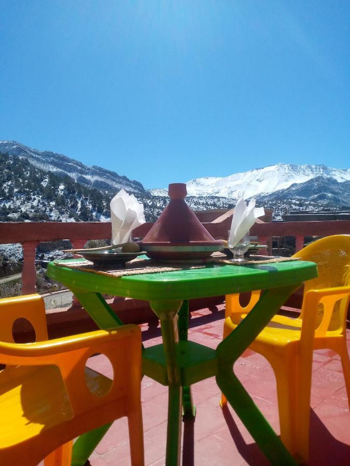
How far does the table top extend at its longest? -> The estimated length of the table top is 71 cm.
Need the small bowl seen at (109, 258)'s length. -> A ruler laid along the small bowl seen at (109, 258) would read about 20 cm.
how long is the drinking glass seen at (239, 248) -> Measured along its longest side, the drinking glass seen at (239, 248) is about 11 cm.
